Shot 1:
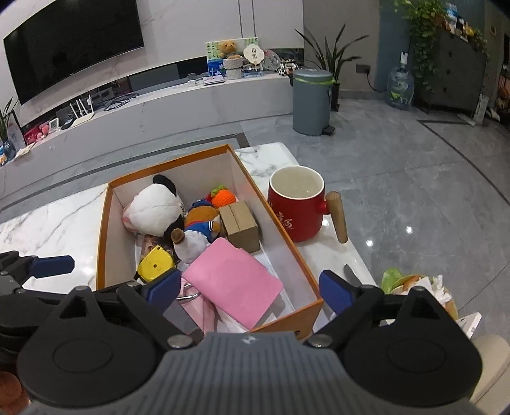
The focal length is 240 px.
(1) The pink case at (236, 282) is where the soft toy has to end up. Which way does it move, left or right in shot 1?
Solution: Right.
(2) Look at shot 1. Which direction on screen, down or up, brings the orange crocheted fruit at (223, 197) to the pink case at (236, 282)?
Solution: Down.
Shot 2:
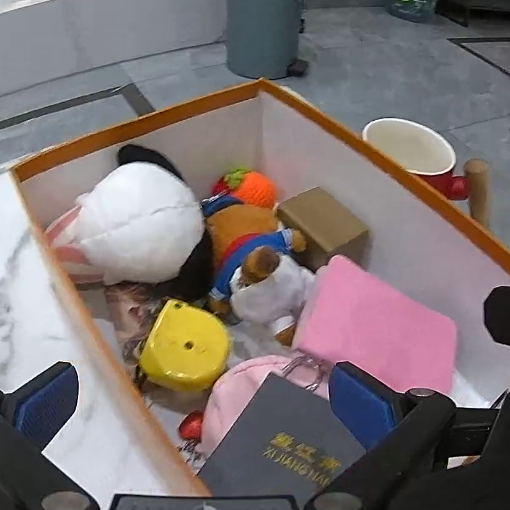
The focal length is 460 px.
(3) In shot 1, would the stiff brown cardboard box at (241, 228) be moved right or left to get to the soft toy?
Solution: Left.
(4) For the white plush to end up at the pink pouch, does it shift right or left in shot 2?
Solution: Right.
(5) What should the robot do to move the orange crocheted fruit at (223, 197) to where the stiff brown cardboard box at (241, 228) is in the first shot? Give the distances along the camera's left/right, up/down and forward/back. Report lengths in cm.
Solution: Right 3.2 centimeters / down 4.7 centimeters / back 7.5 centimeters.
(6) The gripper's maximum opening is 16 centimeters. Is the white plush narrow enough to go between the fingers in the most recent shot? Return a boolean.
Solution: True
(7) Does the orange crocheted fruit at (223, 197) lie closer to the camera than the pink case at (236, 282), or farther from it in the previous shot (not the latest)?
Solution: Farther.
